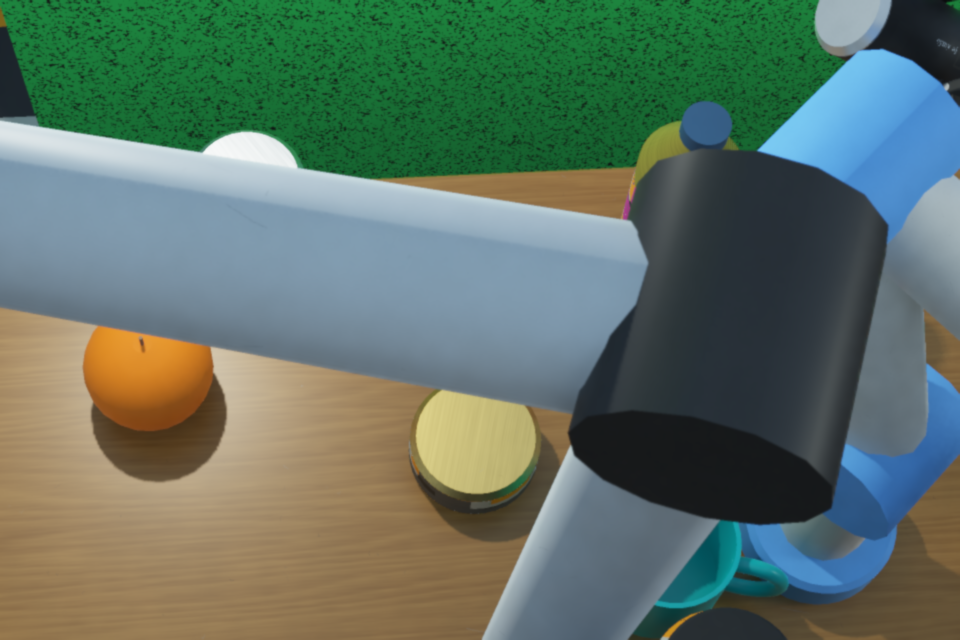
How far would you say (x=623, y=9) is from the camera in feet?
5.939

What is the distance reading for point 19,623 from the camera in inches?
46.41

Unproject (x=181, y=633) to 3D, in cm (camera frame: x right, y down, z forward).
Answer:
(-18.8, 19.7, 118.2)

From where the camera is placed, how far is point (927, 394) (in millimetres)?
1029

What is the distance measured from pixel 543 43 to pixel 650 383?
1409 mm

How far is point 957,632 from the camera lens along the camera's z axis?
1.212 m

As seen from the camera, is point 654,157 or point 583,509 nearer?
point 583,509

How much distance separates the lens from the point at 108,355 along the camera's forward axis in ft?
3.859

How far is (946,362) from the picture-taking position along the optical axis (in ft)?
4.220

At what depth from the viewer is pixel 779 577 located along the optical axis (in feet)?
3.787

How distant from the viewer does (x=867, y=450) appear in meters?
1.027

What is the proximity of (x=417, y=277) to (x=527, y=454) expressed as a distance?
2.309 feet

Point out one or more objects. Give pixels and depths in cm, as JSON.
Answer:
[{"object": "can", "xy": [473, 451], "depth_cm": 120.4}]

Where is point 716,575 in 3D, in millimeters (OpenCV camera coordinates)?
(152, 165, 1211)

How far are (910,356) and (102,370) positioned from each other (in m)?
0.503

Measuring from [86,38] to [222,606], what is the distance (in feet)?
2.525

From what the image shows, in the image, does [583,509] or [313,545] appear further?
[313,545]

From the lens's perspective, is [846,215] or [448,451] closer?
[846,215]
